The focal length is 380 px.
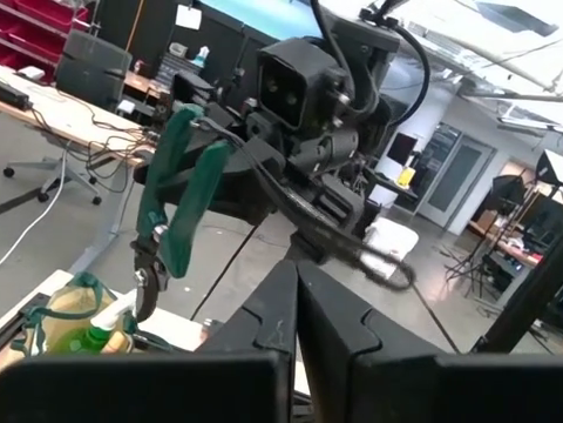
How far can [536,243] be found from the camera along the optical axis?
15.992 feet

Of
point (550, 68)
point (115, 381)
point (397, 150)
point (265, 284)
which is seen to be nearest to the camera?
point (115, 381)

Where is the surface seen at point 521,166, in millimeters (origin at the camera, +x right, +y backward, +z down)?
(3322, -5409, -625)

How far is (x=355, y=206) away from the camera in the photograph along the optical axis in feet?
0.80

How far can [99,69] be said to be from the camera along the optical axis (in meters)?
2.79

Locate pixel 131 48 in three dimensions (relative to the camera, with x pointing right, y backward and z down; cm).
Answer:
(-174.7, -433.5, -189.4)

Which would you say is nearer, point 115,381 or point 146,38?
point 115,381

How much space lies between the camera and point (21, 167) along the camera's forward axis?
281.0 centimetres

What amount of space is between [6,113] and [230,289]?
1.71m

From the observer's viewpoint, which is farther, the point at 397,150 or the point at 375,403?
the point at 397,150

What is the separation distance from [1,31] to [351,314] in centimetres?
526.1

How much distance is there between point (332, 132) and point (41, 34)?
4.93 m

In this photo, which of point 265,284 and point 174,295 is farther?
point 174,295

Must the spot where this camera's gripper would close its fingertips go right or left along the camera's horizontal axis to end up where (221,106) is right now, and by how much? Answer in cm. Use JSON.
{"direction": "left", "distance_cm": 5.0}

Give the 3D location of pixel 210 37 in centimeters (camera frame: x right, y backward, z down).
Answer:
(-83.6, -441.2, -204.0)

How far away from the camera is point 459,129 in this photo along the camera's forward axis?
5.35 m

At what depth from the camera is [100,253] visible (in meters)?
2.32

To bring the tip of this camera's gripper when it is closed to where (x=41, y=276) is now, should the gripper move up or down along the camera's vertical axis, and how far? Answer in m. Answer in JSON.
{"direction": "down", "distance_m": 0.325}

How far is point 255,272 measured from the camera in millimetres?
3124

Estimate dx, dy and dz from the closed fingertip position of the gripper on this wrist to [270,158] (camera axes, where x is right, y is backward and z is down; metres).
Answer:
(-0.012, -0.134, -0.054)

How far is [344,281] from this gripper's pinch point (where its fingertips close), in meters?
3.68

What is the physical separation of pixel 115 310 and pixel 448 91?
18.461ft

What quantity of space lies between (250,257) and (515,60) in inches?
146.87

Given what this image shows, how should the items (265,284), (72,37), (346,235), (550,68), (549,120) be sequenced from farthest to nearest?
(549,120) → (550,68) → (72,37) → (346,235) → (265,284)

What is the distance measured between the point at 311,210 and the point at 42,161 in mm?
3358

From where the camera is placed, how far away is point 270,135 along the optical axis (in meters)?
0.27

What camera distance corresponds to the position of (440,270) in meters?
5.27
